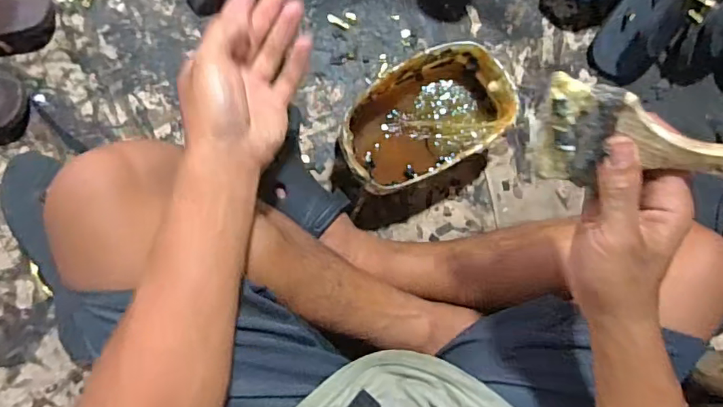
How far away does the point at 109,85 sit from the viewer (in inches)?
25.19

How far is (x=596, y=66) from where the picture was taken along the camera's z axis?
65.9cm

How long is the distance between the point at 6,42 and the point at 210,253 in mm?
460

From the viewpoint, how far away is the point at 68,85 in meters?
0.641

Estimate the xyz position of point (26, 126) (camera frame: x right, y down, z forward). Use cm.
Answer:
(-39.9, -9.3, 63.2)

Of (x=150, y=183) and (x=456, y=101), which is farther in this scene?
(x=456, y=101)

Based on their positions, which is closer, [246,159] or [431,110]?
[246,159]

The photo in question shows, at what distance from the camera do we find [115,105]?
64.0 centimetres

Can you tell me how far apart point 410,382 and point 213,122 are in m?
0.312

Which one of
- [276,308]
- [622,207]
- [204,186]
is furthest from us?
[276,308]

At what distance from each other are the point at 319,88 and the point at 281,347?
1.093 ft

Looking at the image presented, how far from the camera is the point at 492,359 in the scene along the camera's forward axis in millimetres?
500

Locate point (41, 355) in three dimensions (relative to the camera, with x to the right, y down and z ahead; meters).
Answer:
(-0.379, 0.180, 0.633)

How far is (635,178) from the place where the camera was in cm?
31.1

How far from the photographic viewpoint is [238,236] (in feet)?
1.243

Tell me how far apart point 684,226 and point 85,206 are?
1.338 ft

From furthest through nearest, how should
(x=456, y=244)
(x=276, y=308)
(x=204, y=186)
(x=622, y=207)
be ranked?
1. (x=456, y=244)
2. (x=276, y=308)
3. (x=204, y=186)
4. (x=622, y=207)

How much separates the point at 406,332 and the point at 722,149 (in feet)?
1.116

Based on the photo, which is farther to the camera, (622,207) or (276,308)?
(276,308)

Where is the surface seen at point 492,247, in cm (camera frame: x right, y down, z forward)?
(14.0, 4.7, 54.2)

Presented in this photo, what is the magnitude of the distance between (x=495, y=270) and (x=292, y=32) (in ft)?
0.984

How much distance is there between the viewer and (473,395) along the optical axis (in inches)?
19.12

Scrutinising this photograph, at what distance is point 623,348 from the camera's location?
1.112ft
